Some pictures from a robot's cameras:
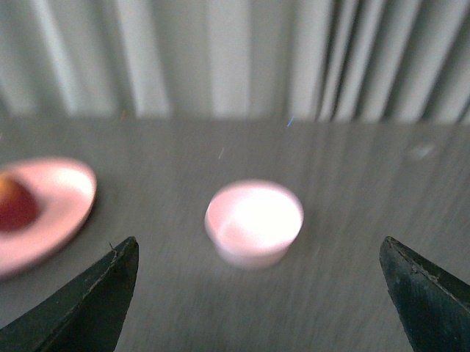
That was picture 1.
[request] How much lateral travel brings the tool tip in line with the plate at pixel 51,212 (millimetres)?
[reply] Left 277mm.
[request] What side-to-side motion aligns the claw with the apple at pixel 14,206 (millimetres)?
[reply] Left 295mm.
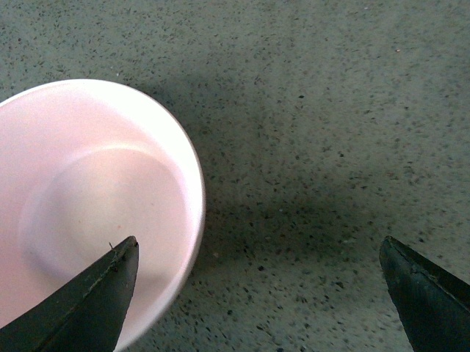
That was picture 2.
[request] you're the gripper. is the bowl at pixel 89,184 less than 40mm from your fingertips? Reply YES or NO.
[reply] NO.
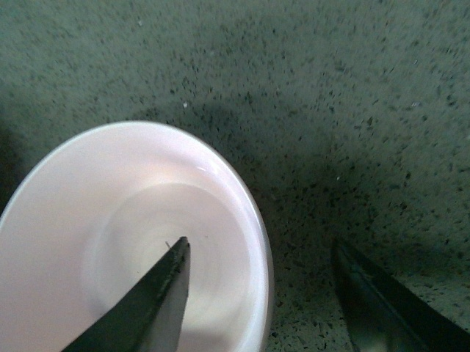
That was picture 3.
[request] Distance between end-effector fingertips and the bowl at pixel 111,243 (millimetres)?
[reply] Around 89mm.
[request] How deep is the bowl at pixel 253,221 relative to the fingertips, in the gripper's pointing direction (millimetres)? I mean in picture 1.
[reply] Around 259mm.
